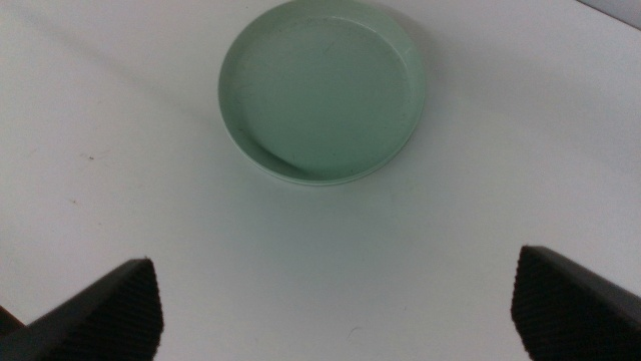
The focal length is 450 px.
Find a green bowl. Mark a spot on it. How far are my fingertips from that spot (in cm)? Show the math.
Where the fingertips would meet: pixel (341, 305), depth ≈ 11.9 cm
Green bowl: pixel (321, 91), depth ≈ 42.7 cm
Forward = object depth - fingertip depth = 42.7 - 11.9 = 30.8 cm
Right of the fingertips ≈ -0.1 cm
Down from the fingertips ≈ -11.8 cm
Straight-line distance = sqrt(forward^2 + right^2 + down^2) = sqrt(30.8^2 + (-0.1)^2 + (-11.8)^2) = 33.0 cm
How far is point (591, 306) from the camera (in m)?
0.09
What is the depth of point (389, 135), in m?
0.41
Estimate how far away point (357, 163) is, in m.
0.40
